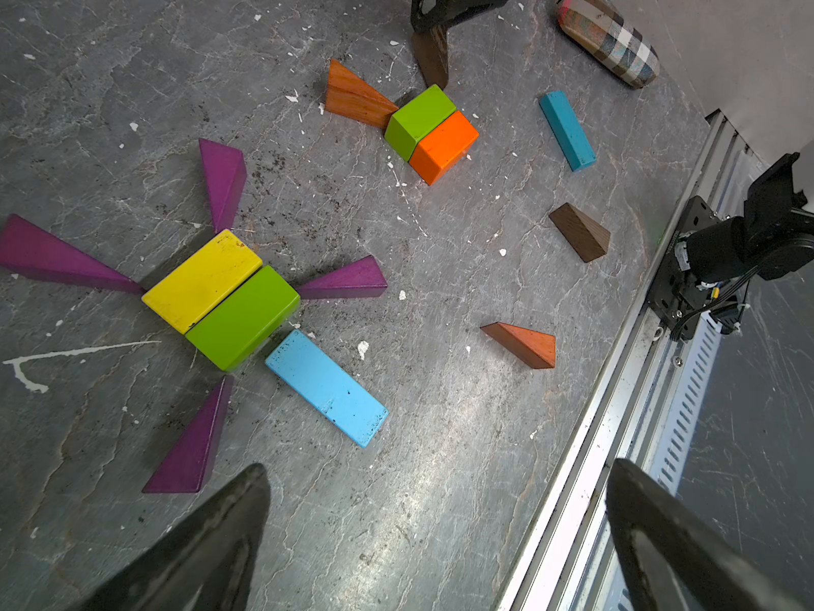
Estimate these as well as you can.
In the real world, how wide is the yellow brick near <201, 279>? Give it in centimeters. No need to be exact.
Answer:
3 cm
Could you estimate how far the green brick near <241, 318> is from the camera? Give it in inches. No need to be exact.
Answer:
8 in
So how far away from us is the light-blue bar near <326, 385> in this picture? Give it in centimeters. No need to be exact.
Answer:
23 cm
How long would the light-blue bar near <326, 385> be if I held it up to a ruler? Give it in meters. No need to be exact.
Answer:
0.09 m
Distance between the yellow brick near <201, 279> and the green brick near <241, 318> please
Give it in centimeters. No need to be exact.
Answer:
3 cm
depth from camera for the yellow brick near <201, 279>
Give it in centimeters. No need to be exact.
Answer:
20 cm
